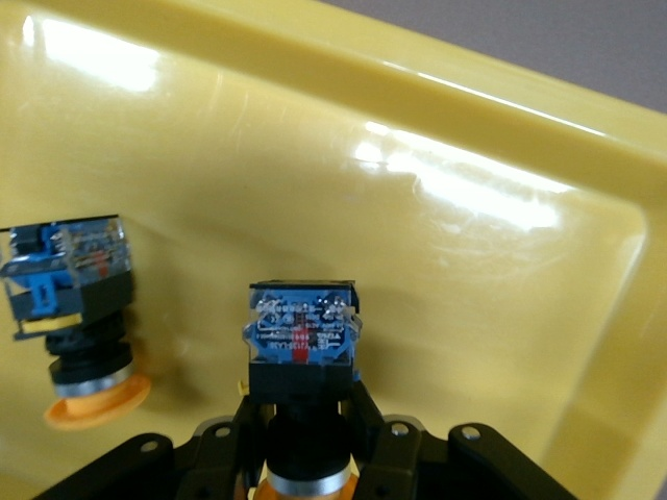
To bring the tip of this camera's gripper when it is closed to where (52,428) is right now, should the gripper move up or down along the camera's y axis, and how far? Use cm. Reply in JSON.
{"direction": "down", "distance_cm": 2.6}

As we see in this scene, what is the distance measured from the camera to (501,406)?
0.174m

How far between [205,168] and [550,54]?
14.1 cm

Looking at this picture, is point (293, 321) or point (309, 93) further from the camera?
point (309, 93)

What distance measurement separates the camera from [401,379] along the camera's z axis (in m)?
0.176

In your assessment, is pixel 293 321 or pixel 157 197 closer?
pixel 293 321

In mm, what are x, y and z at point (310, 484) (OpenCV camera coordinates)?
(-8, 73, 125)

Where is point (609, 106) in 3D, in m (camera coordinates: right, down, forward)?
(0.085, -0.045, 0.125)

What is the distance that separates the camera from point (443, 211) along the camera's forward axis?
0.162m

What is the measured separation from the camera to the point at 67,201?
0.174m

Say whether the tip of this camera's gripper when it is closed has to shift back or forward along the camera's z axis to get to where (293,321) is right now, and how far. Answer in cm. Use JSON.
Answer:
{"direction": "back", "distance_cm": 3.6}

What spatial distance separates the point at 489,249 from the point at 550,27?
3.37 inches

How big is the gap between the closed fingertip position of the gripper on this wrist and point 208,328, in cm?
5.4

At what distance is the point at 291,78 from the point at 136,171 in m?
0.076

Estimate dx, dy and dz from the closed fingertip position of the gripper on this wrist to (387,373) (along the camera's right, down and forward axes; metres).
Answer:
(0.033, -0.007, 0.012)

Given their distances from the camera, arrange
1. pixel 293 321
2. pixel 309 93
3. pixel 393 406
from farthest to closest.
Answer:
pixel 393 406 → pixel 309 93 → pixel 293 321

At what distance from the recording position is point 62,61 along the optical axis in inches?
6.46

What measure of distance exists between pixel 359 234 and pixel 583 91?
9.0cm

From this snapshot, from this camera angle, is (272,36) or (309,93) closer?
(272,36)

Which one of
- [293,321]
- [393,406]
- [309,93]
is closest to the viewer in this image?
[293,321]

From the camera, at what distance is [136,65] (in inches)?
6.37

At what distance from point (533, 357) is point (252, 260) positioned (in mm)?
126

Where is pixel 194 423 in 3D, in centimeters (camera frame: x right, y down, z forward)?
(-6.6, 8.0, 18.7)

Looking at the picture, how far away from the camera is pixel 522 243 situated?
0.162m

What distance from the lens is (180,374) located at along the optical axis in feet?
0.602

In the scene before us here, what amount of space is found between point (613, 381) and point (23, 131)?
0.265m

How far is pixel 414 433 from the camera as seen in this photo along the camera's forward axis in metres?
0.114
